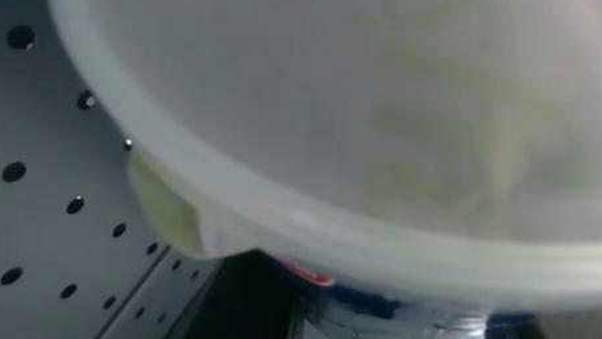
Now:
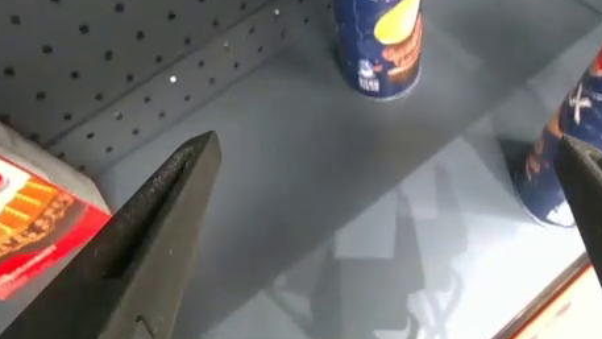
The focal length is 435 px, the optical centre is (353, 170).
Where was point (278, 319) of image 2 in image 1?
out of view
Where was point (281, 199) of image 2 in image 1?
out of view
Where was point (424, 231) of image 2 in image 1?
out of view
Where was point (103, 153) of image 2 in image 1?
out of view
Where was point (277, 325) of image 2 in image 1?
out of view
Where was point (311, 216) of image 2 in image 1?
out of view
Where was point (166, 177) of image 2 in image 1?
on the gripper
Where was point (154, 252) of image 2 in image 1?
on the gripper
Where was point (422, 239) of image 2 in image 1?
out of view
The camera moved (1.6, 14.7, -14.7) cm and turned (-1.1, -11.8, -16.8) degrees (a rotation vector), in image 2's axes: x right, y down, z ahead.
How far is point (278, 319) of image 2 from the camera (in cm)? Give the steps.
In image 1: out of view, so can't triangulate
Depth by eye ≈ 29.4 cm
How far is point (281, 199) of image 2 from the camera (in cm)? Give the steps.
In image 1: out of view, so can't triangulate
Depth by eye ≈ 33.0 cm
